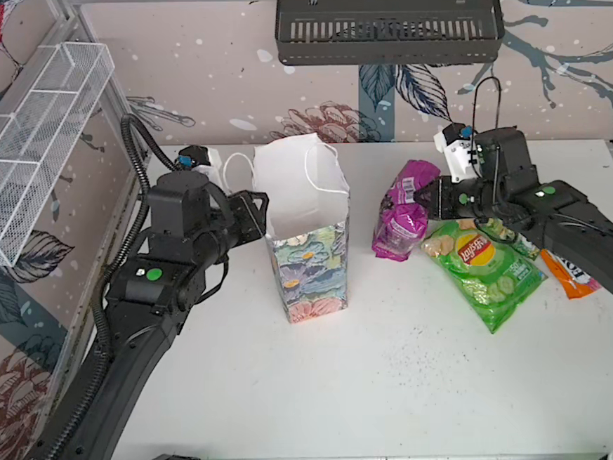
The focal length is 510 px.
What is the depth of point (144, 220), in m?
0.57
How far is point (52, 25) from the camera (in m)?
0.95
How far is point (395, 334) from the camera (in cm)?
92.9
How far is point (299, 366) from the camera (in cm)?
90.1
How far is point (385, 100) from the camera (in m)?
1.18
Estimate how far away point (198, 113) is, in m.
1.20
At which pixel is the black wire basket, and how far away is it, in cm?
(342, 26), 108.0 cm
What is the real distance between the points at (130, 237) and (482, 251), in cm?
63.8
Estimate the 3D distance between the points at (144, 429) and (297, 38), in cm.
75.9
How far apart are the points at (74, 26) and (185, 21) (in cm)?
20.2
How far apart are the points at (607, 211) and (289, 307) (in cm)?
71.6
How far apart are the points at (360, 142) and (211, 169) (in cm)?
61.9
